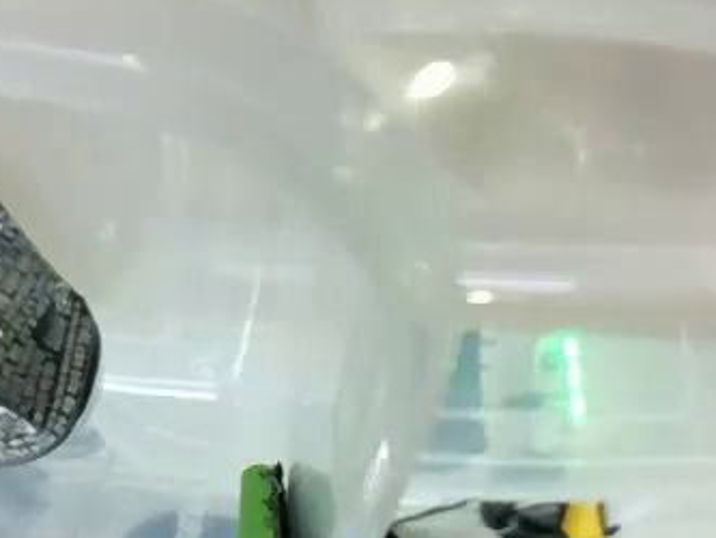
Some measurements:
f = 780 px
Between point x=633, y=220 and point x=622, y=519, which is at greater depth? point x=622, y=519
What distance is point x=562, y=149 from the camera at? 311 millimetres
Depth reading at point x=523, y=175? 321 millimetres
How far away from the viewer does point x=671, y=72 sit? 282 millimetres
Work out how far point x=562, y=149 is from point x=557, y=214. 34 millimetres
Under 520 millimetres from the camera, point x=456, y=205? yes
